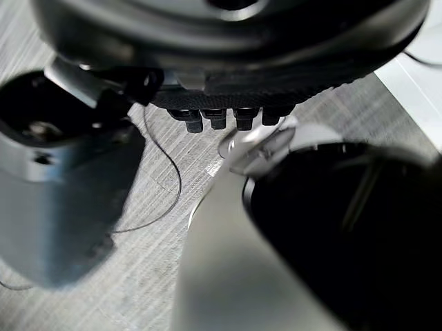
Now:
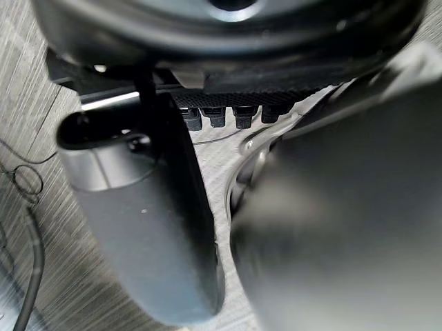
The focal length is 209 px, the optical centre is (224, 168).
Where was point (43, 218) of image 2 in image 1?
out of view
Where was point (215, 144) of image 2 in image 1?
[142, 231]
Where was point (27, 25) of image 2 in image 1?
out of view
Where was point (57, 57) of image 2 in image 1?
on the gripper
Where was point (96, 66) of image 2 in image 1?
on the gripper
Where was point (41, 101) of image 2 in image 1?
out of view
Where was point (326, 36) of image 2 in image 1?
on the gripper
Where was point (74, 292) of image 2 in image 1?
out of view
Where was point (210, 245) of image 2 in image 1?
on the gripper
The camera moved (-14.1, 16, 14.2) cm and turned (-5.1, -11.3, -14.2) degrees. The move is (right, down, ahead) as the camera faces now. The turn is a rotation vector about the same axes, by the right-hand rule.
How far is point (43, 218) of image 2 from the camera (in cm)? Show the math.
Same point in image 1: out of view, so can't triangulate
Depth: about 92.9 cm
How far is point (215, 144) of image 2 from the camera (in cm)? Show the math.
Same point in image 1: (142, 231)
Lens distortion: small
Corrected for the turn = (142, 231) rotated by (5.1, 11.3, 14.2) degrees = (178, 193)
Disparity in y = 193 - 144 = 49 px
Pixels from centre = 193 - 168 = 25 px
Depth = (focal length * move down - pixels from centre * move ahead) / disparity = (209 * 16 - 25 * 14.2) / 49 = (3344 - 355) / 49 = 2989 / 49 = 61.0 cm
